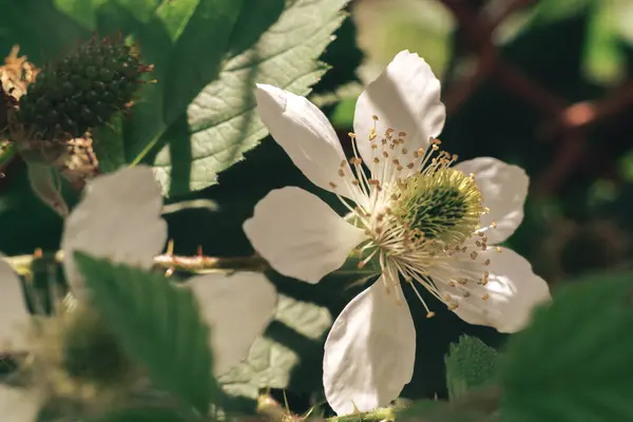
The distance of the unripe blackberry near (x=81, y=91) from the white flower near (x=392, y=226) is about 39 mm.
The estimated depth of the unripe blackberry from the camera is 135 mm.
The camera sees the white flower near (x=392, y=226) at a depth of 144 mm.
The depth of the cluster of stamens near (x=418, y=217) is 144 mm.
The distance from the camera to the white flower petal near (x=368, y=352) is 134 mm.
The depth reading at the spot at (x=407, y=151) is 149 mm.
